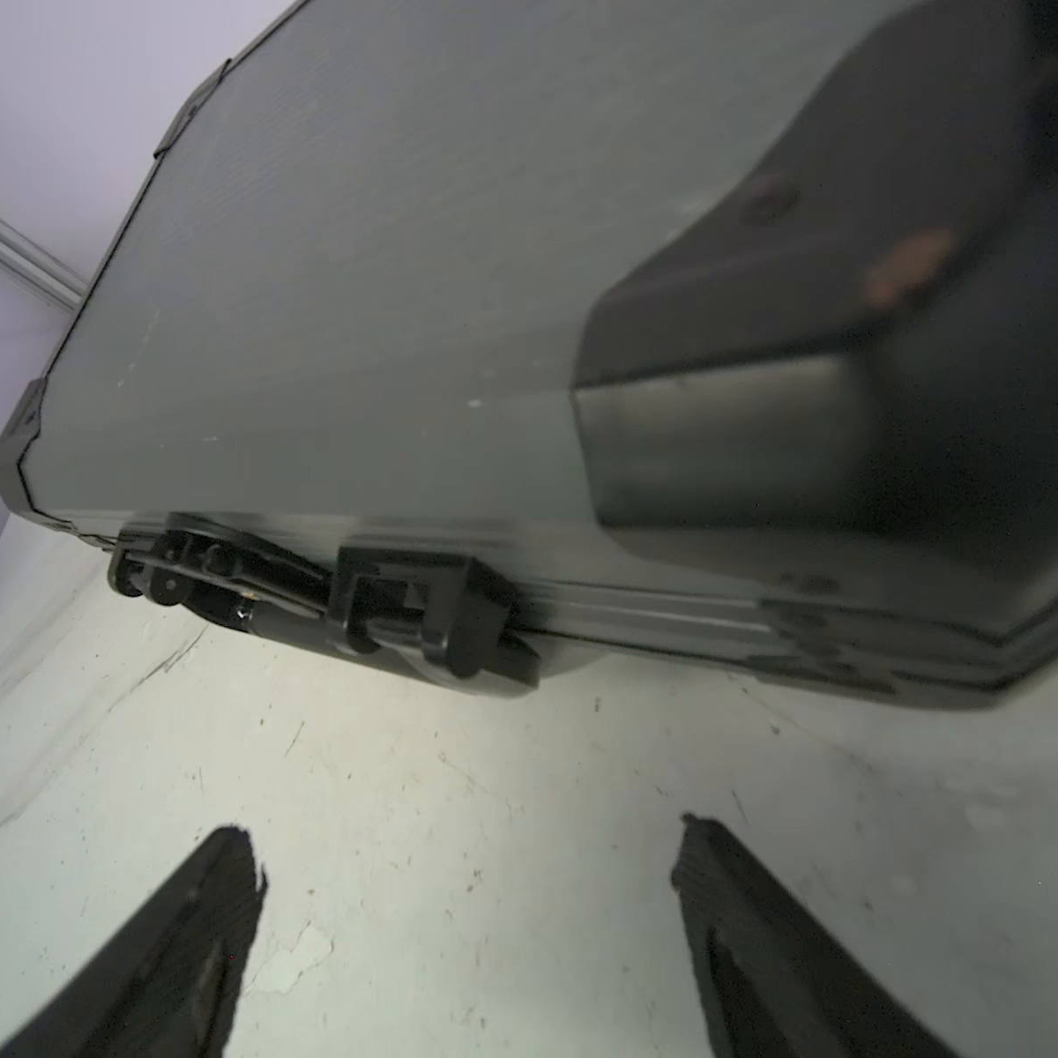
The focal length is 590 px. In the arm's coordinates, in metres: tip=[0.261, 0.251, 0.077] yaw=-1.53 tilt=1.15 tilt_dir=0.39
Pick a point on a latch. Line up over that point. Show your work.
Latch: at (412, 598)
Where the gripper would land: (628, 879)
Gap right in the image ≈ -0.007 m
Gap up in the image ≈ 0.042 m
Image right, in the arm's axes = (cos(yaw), sin(yaw)) = (cos(-1.53), sin(-1.53)) = (0.041, -0.999)
Image up, in the arm's axes = (-sin(yaw), cos(yaw)) = (0.999, 0.041)
Move = gap right × image right + gap up × image up = -0.007 × (0.041, -0.999) + 0.042 × (0.999, 0.041) = (0.042, 0.009) m
New position = tip + move = (0.261, 0.251) + (0.042, 0.009) = (0.303, 0.260) m
Distance to move = √(0.042² + 0.009²) = 0.043 m
Lined up to begin with (within 0.02 m)? 0.043 ≥ 0.02, so no
